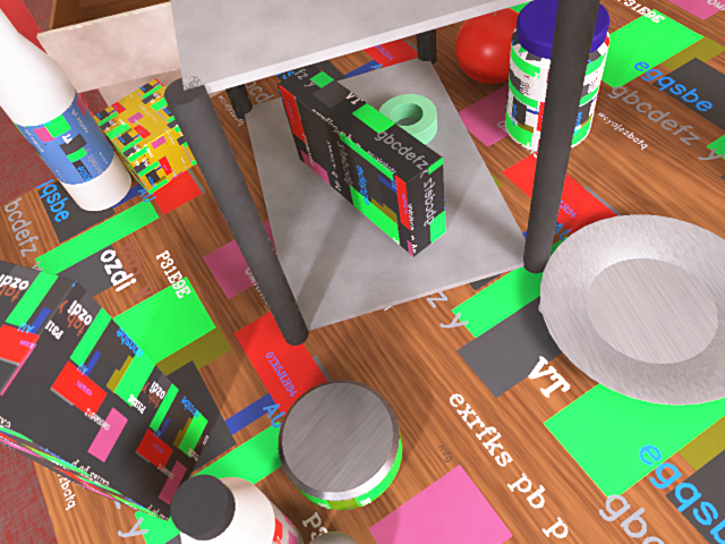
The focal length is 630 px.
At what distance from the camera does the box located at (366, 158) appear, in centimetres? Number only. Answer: 49.1
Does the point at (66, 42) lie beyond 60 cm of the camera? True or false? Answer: true
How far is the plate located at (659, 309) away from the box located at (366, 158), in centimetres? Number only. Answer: 25.3
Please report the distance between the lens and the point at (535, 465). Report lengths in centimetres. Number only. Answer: 43.8
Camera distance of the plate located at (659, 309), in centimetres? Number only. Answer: 48.6
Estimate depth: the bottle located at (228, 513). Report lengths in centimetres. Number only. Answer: 31.6
